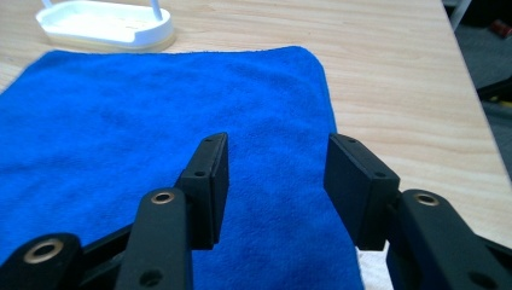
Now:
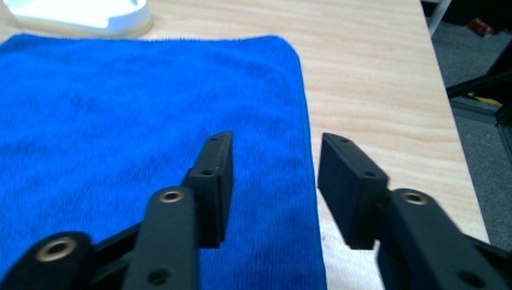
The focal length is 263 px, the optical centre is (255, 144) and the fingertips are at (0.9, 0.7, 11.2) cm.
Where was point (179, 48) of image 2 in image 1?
[203, 61]
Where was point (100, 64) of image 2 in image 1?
[127, 79]
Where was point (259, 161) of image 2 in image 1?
[289, 174]
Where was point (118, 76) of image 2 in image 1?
[145, 90]
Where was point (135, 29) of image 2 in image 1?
[160, 43]
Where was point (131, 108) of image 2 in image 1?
[158, 121]
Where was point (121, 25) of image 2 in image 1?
[146, 40]
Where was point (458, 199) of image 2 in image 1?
[502, 216]
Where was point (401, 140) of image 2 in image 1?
[435, 152]
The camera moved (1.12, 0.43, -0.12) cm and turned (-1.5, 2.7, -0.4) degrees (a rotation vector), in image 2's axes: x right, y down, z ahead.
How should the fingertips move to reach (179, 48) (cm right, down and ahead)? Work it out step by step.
Same point in image 1: (203, 61)
Lens distortion: small
Without the rotation = (203, 61) rotated by (1.5, -2.7, 0.4) degrees = (190, 52)
Parallax in x = 190 - 179 = 11 px
Pixels from centre = 190 - 255 = -65 px
Depth = (focal length × move right - pixels from centre × move ahead) / parallax = (263 × 1.12 - (-65) × (-0.12)) / 11 = (294.56 - 7.8) / 11 = 286.76 / 11 = 26.1 cm
Right of the camera = (x - centre x) × depth / focal length = (179 - 255) × 26.1 / 263 = -7.5 cm
Down from the camera = (y - centre y) × depth / focal length = (48 - 144) × 26.1 / 263 = -9.5 cm
Offset = (right, down, depth) - fingertips = (-7.5, -9.5, 26.1) - (0.9, 0.7, 11.2) = (-8.4, -10.2, 14.9) cm
Between the fingers? no
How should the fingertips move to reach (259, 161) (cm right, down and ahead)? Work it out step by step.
Same point in image 1: (289, 174)
Lens distortion: small
Without the rotation = (289, 174) rotated by (1.5, -2.7, 0.4) degrees = (276, 167)
Parallax in x = 276 - 259 = 17 px
Pixels from centre = 276 - 255 = 21 px
Depth = (focal length × move right - pixels from centre × move ahead) / parallax = (263 × 1.12 - 21 × (-0.12)) / 17 = (294.56 - (-2.52)) / 17 = 297.08 / 17 = 17.5 cm
Right of the camera = (x - centre x) × depth / focal length = (259 - 255) × 17.5 / 263 = 0.3 cm
Down from the camera = (y - centre y) × depth / focal length = (161 - 144) × 17.5 / 263 = 1.1 cm
Offset = (right, down, depth) - fingertips = (0.3, 1.1, 17.5) - (0.9, 0.7, 11.2) = (-0.6, 0.4, 6.3) cm
Between the fingers? no
